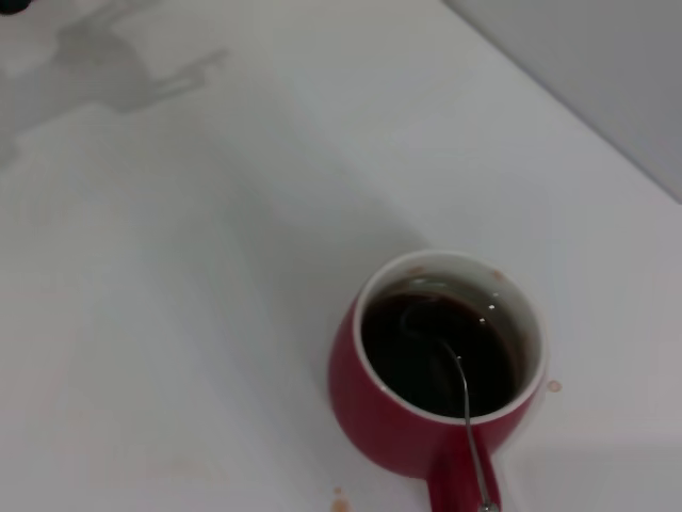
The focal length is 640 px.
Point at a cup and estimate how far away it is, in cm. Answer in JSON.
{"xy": [418, 443], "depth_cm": 26.1}
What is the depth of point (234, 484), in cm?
30.8
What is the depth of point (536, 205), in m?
0.410
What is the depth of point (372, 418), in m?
0.272
